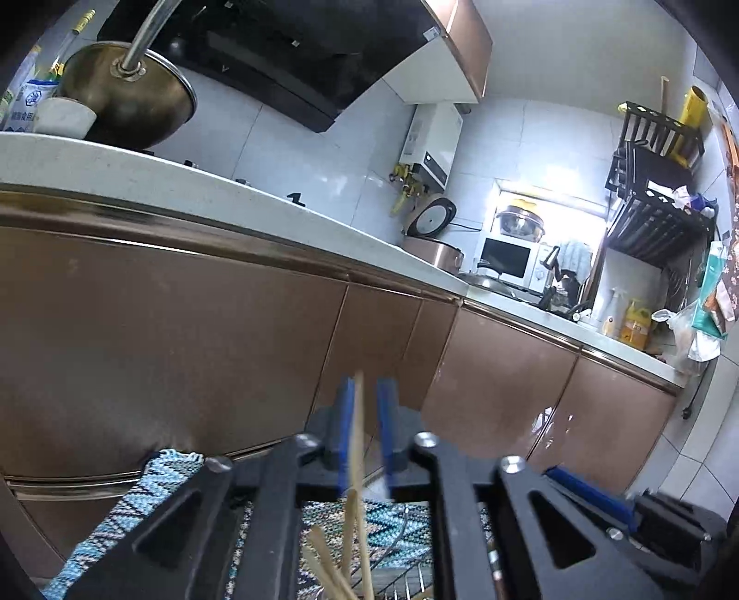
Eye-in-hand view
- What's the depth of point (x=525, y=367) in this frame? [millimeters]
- Depth: 785 millimeters.
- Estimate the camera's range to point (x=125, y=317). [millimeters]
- Maybe 202 millimeters.
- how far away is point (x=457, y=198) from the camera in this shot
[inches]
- Depth: 58.5 inches.
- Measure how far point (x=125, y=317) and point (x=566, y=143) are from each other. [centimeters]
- roughly 192.5 centimeters
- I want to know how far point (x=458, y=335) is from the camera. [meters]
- 0.928 meters or so.
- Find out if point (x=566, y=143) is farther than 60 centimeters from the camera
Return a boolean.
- true
